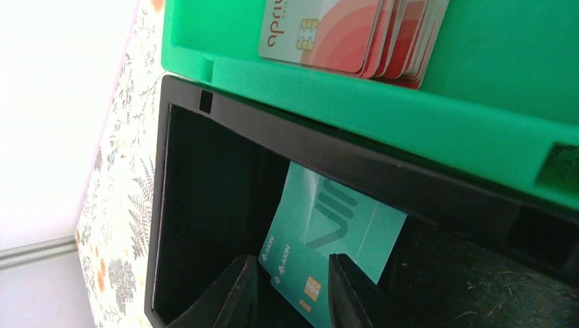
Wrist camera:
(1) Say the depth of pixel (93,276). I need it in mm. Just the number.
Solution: 554
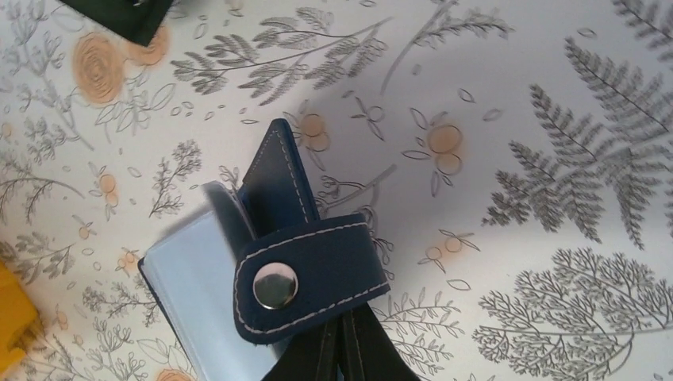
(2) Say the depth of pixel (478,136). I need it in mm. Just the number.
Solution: 132
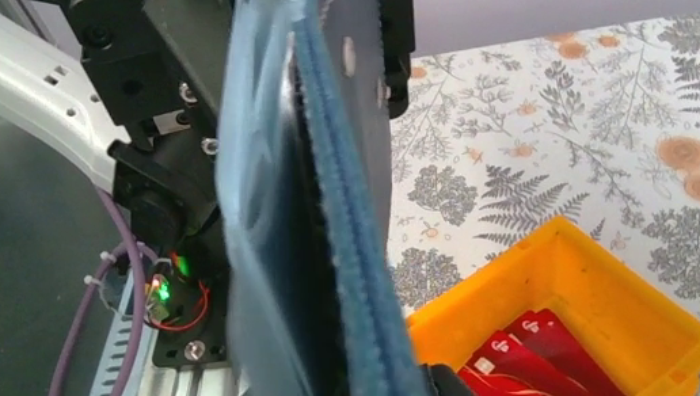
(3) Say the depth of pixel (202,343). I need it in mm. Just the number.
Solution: 439
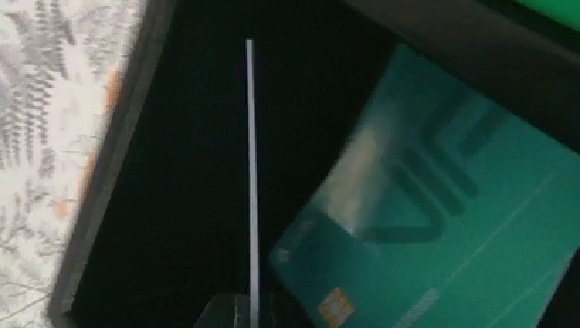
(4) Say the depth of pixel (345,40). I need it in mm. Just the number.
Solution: 145
